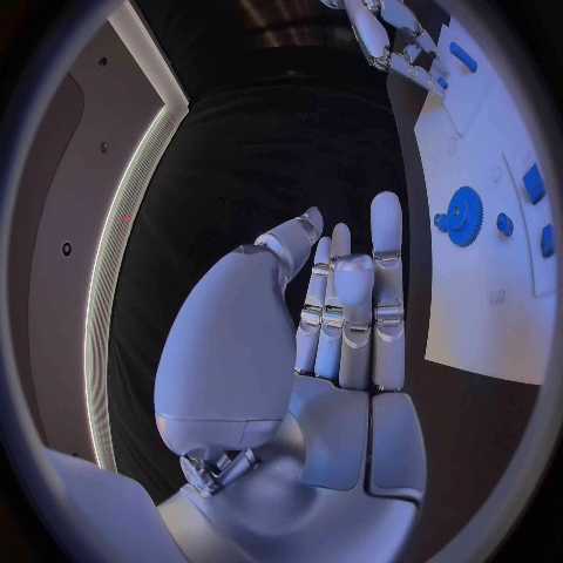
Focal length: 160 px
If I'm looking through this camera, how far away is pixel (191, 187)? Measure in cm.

83.6 centimeters

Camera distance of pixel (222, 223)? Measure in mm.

719 millimeters

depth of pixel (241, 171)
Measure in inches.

29.8 inches

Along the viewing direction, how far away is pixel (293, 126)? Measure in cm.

74.7 centimeters

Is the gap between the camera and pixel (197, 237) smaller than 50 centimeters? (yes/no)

no

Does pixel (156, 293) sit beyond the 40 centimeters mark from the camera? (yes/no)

yes

